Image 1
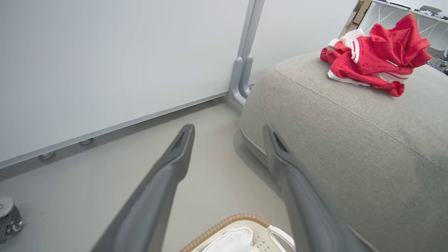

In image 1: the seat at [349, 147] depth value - 322 mm.
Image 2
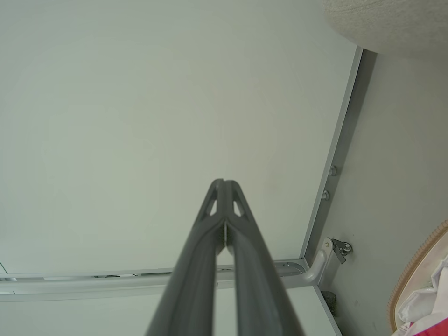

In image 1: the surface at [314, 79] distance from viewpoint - 385 mm.
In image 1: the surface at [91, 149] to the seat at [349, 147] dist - 682 mm.
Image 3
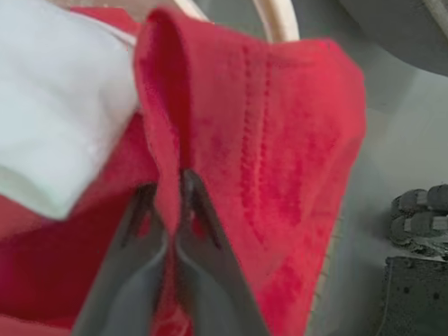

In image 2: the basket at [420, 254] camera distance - 354 mm.
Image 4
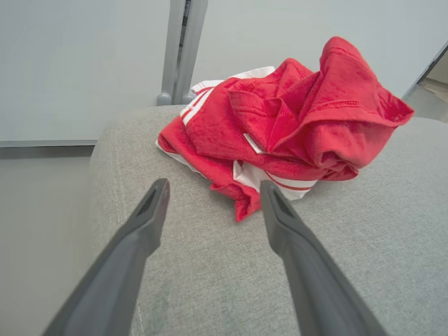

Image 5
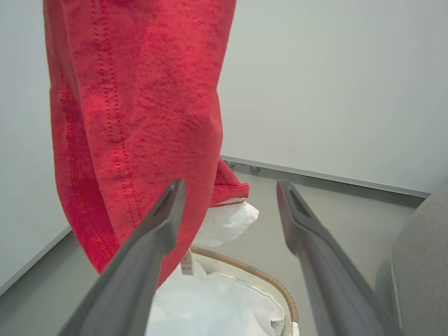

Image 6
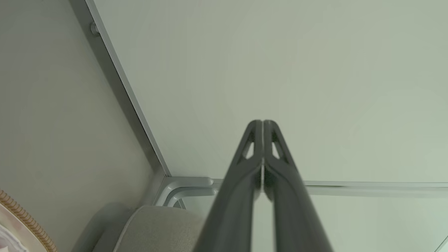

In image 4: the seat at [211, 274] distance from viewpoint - 181 mm.
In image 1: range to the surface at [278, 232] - 296 mm.
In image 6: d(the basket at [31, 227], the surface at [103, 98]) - 409 mm.
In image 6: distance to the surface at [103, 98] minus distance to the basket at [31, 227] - 338 mm.
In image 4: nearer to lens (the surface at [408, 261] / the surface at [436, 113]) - The surface at [408, 261].
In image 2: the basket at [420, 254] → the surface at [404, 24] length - 337 mm.
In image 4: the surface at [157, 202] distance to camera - 92 mm.
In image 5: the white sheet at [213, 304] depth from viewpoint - 443 mm.
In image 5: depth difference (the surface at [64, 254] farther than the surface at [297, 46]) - 99 mm.
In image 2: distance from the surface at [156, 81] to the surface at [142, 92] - 46 mm.
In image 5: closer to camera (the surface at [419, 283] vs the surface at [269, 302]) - The surface at [419, 283].
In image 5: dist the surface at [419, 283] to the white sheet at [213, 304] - 339 mm.
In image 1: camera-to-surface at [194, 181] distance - 501 mm.
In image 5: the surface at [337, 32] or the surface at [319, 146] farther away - The surface at [319, 146].
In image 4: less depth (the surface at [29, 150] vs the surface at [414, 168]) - The surface at [414, 168].
